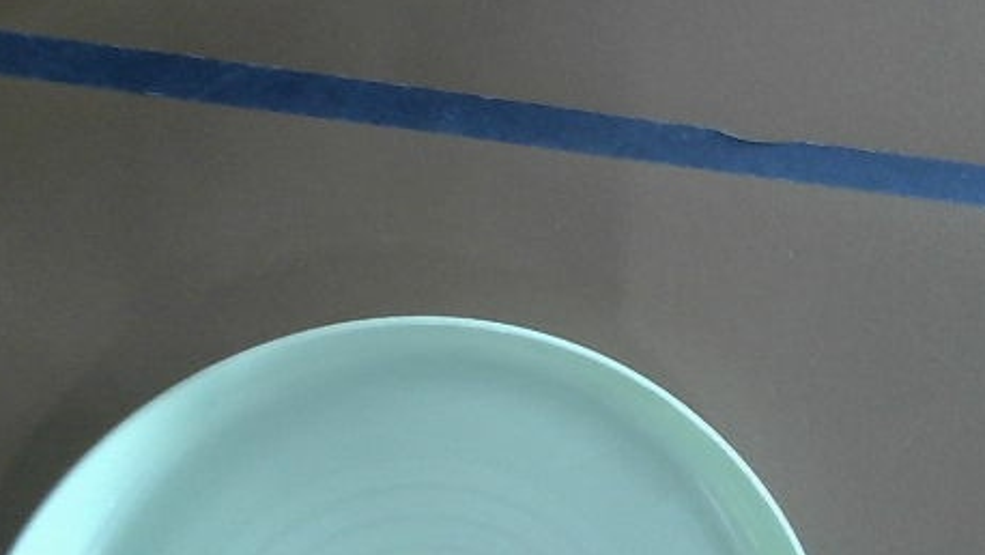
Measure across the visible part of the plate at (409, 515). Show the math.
Real size ≈ 16.9 cm
Edge pixels: (33, 516), (781, 516)
Size in the image = 781 - 33 = 748 px
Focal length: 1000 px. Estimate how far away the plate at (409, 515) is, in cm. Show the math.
Depth = focal length × real size / size in the image = 1000 × 16.9 / 748 = 22.6 cm
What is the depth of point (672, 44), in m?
0.238
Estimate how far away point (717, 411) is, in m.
0.242
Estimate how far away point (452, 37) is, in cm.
23.5
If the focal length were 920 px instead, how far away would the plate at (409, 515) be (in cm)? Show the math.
Depth = focal length × real size / size in the image = 920 × 16.9 / 748 = 20.8 cm
